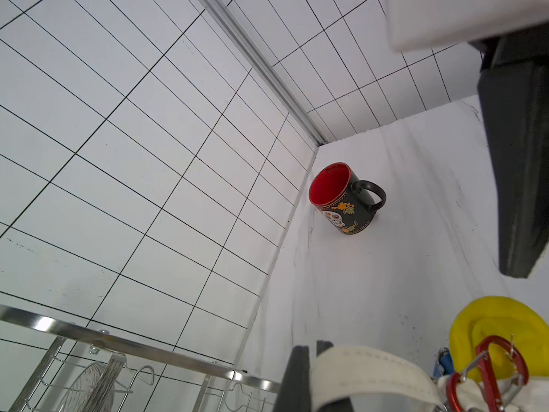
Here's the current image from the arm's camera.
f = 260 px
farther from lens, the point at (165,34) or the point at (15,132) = point at (165,34)
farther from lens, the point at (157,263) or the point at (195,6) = point at (195,6)
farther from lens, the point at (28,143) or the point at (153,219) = point at (153,219)
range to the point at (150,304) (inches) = 20.2
